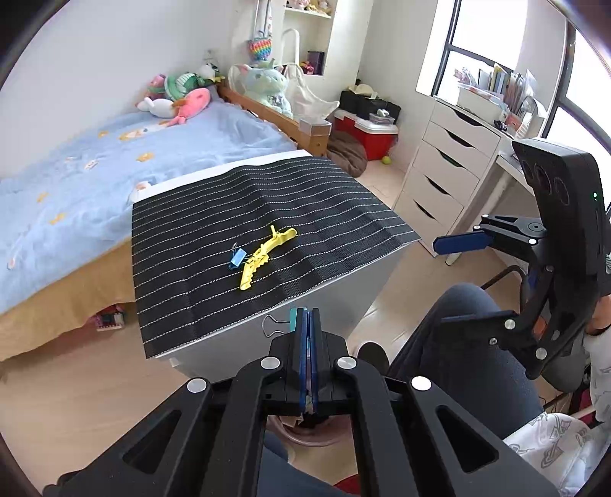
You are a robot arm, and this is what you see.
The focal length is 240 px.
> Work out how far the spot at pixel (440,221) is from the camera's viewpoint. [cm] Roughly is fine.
96cm
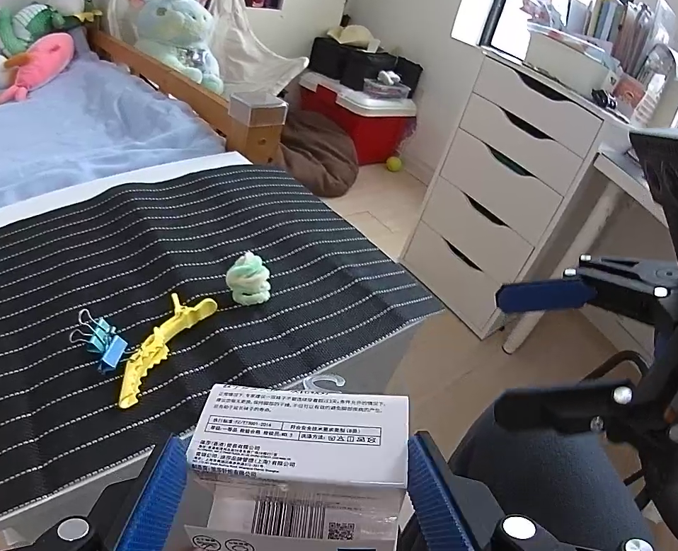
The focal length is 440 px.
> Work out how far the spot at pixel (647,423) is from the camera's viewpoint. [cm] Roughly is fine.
12cm
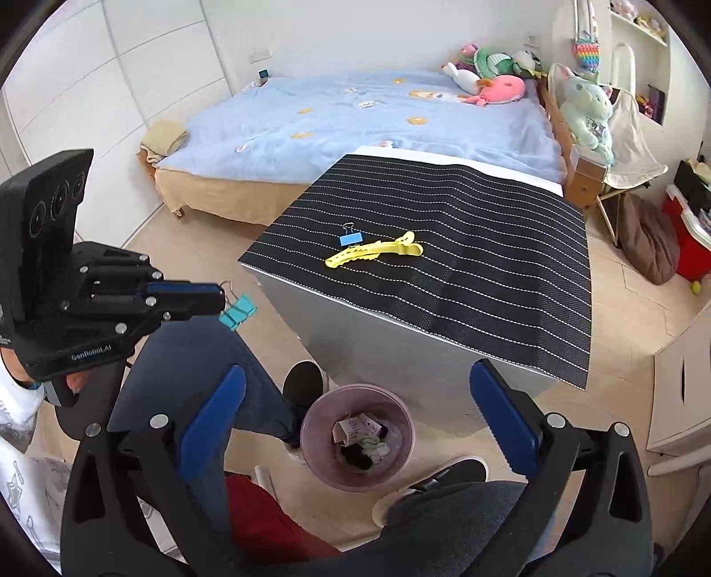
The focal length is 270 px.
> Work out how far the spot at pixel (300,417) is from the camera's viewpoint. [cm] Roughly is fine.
54cm
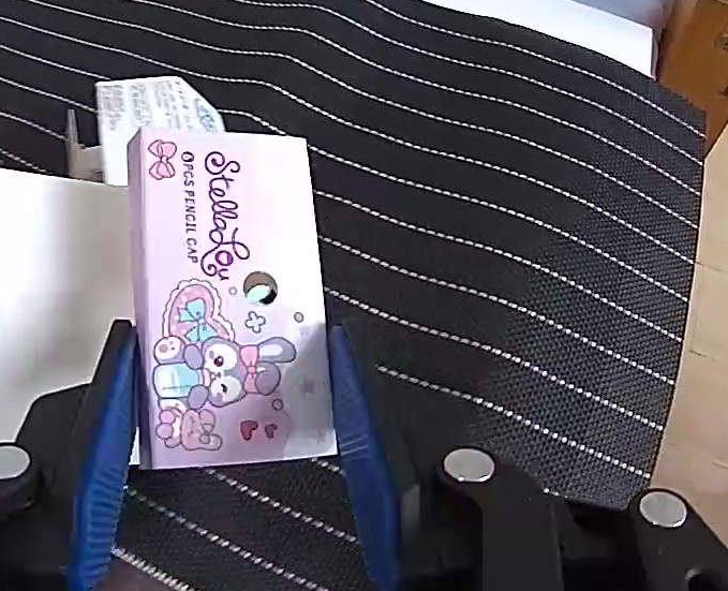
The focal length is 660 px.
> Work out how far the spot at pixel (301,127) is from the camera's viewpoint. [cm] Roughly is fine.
28cm
